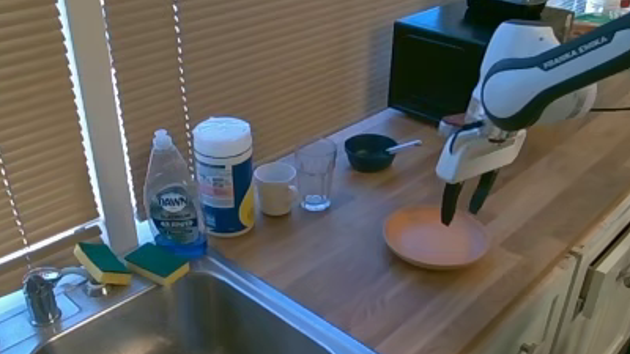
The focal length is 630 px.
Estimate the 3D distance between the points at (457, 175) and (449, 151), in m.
0.043
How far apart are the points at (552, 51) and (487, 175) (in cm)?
33.7
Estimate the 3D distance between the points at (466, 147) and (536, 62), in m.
0.194
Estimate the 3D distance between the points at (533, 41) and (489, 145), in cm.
18.2
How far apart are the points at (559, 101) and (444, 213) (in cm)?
28.9
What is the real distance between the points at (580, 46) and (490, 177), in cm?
36.0
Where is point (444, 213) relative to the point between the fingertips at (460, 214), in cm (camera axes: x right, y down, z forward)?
-3.8, -0.4, -3.7
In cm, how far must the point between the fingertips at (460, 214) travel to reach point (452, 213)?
5.4
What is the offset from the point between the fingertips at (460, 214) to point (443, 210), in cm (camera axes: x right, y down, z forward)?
-4.0, -0.9, -3.6
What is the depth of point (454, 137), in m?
0.972
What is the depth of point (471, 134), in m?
0.996
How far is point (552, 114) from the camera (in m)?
0.867
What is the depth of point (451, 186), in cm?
104.6
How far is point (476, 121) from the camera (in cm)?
99.8
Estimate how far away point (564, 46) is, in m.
0.789
